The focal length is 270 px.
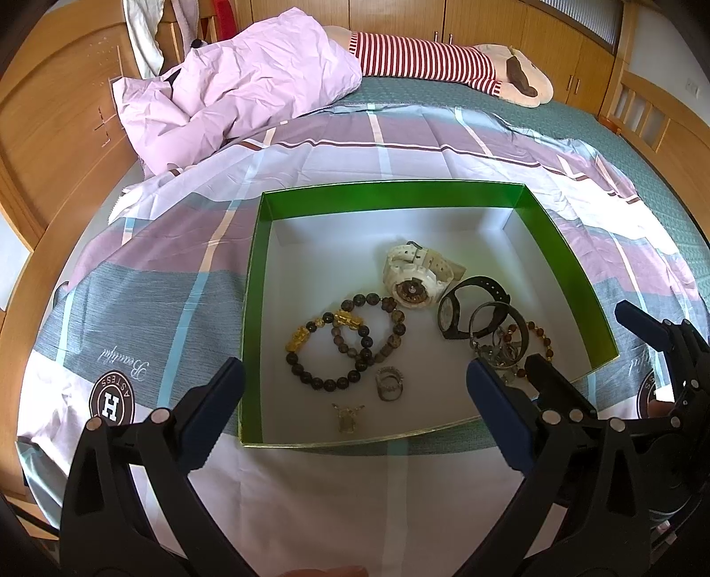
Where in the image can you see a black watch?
[470, 306]

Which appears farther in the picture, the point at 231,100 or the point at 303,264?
the point at 231,100

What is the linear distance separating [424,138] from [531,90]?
64.5 cm

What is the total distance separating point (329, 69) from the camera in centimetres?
45.7

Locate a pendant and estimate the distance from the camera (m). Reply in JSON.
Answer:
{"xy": [348, 415], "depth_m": 0.187}

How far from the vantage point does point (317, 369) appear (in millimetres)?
208

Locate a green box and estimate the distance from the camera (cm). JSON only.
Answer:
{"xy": [395, 195], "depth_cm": 24.5}

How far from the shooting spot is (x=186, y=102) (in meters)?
0.36

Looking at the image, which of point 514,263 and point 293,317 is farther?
point 514,263

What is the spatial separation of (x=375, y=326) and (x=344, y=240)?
9.9 cm

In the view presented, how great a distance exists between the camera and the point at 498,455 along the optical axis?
0.535 ft

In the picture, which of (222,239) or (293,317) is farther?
(222,239)

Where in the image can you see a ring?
(389, 383)

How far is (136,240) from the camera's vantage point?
26.0 centimetres

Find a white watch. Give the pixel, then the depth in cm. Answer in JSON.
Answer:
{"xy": [412, 274], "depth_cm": 21.4}

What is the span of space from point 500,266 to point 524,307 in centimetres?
5.2

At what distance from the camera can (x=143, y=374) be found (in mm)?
196

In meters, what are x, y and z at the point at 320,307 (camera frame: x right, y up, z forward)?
(-0.031, -0.022, 0.240)

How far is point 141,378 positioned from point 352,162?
0.39 metres

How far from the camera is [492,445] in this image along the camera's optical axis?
0.17m

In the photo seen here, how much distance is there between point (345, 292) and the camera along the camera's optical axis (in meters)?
0.25

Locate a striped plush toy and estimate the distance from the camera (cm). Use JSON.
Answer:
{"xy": [444, 61], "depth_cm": 65.3}

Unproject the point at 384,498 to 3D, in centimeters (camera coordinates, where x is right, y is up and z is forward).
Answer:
(2.2, -15.6, 15.1)
